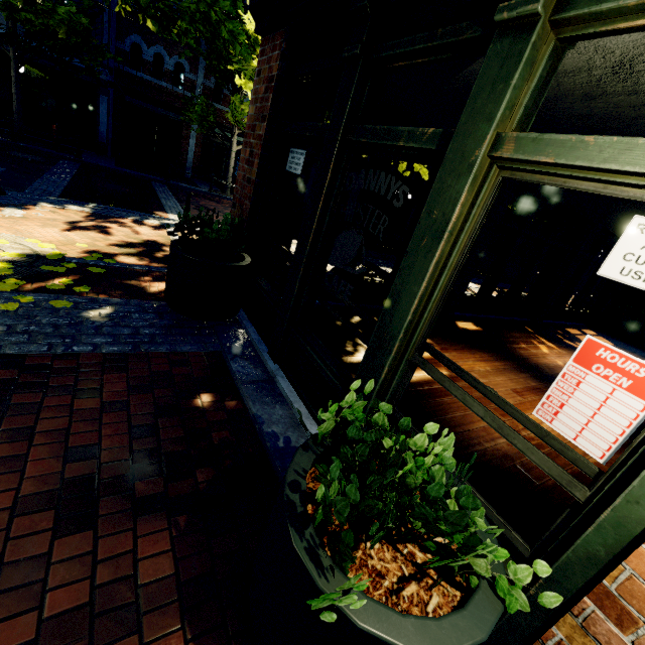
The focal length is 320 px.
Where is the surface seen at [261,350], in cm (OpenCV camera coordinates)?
(-75, 34, 396)

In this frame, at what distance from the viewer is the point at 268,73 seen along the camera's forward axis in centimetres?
397

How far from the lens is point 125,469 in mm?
2209

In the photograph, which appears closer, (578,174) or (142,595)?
(578,174)

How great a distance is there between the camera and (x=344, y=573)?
3.59 feet

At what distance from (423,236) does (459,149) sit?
0.51m

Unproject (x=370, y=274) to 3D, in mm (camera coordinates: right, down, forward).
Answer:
(981, -981, 6609)

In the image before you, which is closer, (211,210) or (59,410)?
(59,410)

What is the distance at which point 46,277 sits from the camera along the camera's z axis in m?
4.17

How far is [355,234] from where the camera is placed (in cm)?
261

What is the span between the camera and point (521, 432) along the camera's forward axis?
4094 mm

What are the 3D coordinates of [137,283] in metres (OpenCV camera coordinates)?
(-2.74, -0.57, 4.78)

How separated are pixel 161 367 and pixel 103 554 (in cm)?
176

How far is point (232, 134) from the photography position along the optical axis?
16031 mm

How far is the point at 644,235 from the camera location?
133cm

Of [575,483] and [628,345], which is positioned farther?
[628,345]

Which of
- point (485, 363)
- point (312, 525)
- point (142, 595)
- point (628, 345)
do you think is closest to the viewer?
point (312, 525)

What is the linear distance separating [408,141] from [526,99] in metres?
0.73

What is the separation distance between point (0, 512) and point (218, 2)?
4.87 m

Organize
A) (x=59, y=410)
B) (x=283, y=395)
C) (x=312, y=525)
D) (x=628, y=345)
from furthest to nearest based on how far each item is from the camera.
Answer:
(x=628, y=345) → (x=283, y=395) → (x=59, y=410) → (x=312, y=525)

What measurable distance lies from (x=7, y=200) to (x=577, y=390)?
377 inches

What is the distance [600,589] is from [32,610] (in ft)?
7.97

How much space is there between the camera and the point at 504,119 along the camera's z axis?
1.70 m
